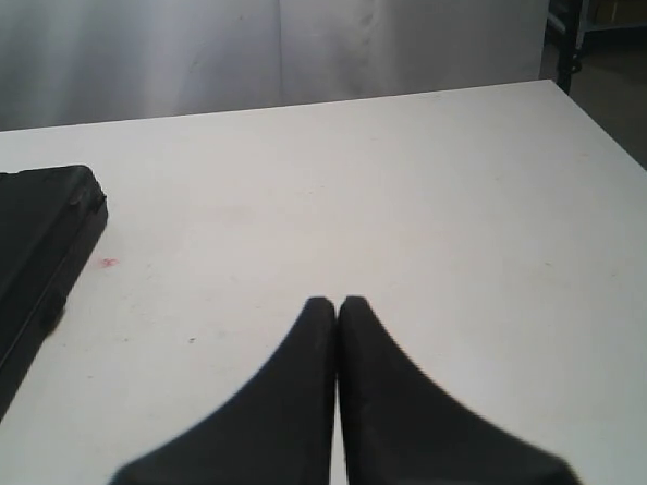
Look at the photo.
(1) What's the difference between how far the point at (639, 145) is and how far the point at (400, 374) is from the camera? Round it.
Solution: 185cm
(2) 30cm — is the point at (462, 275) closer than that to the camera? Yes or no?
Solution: No
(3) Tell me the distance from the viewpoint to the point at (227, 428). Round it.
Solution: 7cm
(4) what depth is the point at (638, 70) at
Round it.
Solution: 248cm
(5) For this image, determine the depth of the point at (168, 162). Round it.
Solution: 57cm
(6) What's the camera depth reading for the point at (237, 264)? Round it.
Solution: 43cm
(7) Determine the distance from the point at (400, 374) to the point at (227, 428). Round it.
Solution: 3cm
